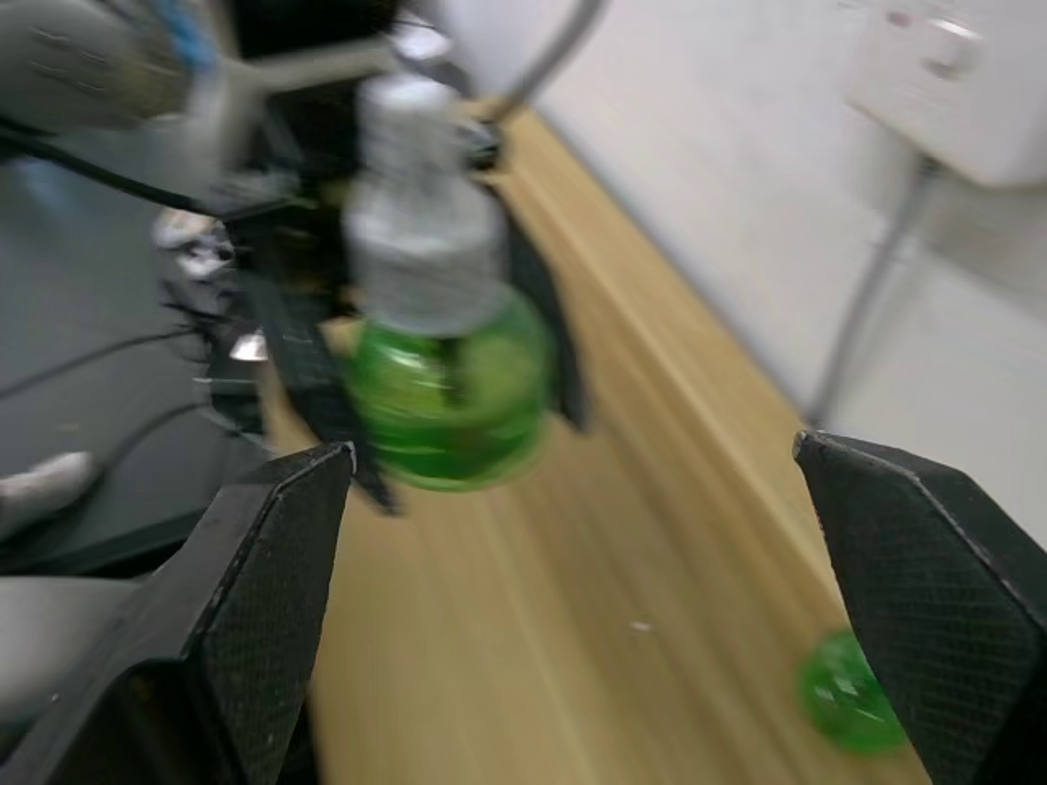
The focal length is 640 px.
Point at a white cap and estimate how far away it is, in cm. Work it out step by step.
Position in the image: (422, 229)
Endpoints: (425, 77), (425, 336)
Apparent size = 336 - 77 = 259 px
Real size: about 4.8 cm
Distance = focal length * real size / apparent size = 640 * 4.8 / 259 = 11.9 cm
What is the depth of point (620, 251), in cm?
48.0
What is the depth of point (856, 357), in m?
0.344
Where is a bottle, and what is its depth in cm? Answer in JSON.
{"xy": [449, 367], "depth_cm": 13.5}
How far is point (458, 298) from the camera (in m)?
0.128
